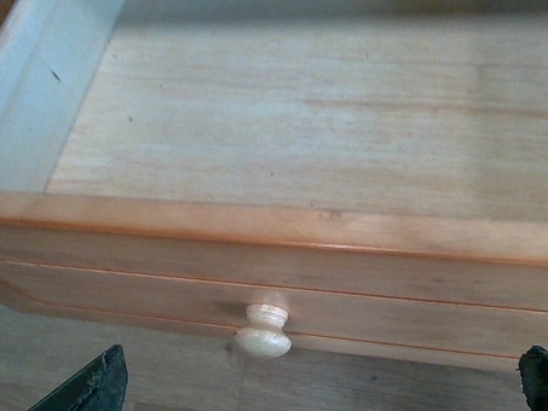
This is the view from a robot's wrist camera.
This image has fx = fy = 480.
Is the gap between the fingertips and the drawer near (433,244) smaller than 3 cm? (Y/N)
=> N.
